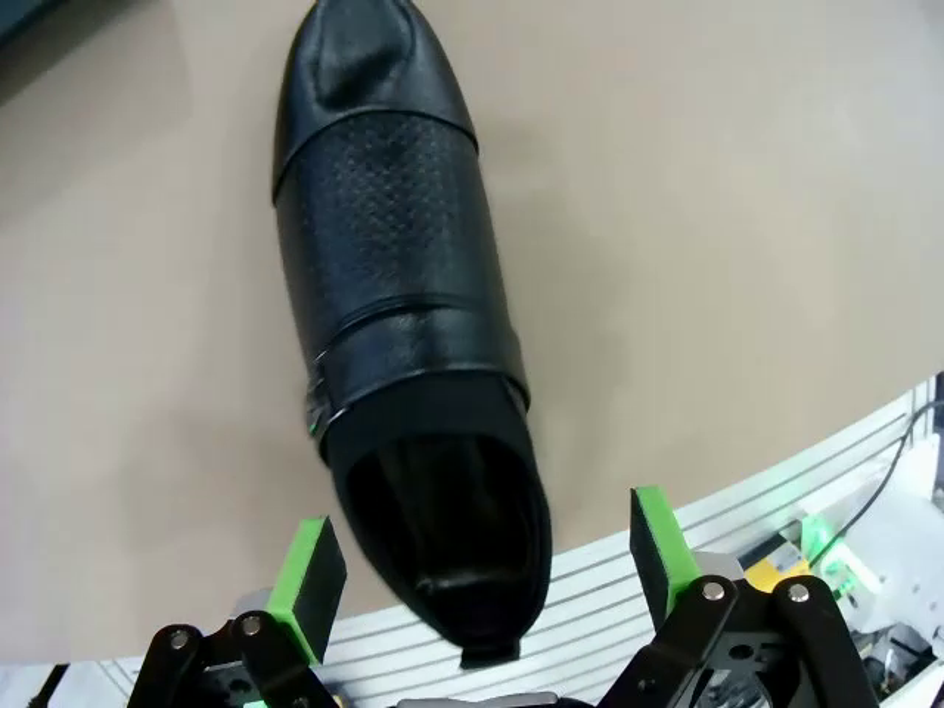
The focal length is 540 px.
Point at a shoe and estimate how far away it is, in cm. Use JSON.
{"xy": [397, 325], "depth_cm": 16.0}
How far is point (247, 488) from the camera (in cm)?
25.3
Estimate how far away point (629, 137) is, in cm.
22.8
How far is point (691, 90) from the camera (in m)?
0.22
